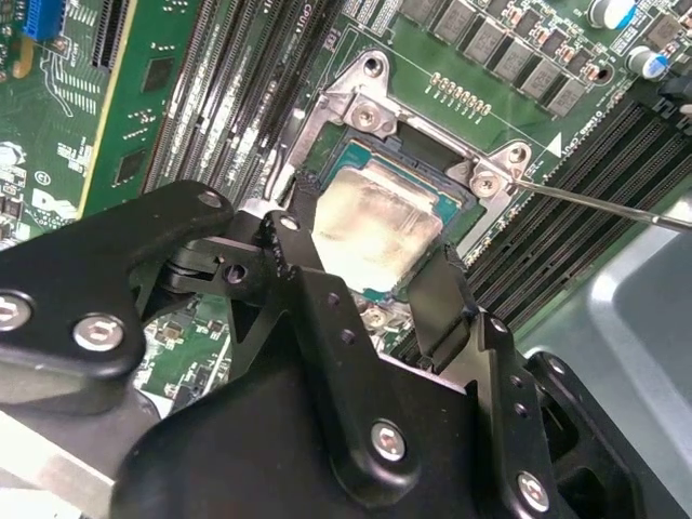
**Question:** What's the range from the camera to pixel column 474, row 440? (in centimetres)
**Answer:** 8.0 cm

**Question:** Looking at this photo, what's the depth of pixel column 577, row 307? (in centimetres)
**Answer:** 17.4 cm

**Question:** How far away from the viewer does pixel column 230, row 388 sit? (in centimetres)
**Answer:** 6.7 cm

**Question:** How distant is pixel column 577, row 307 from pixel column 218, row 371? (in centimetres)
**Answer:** 16.3 cm

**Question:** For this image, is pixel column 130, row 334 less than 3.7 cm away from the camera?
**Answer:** no

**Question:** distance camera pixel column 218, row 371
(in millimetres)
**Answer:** 207 mm

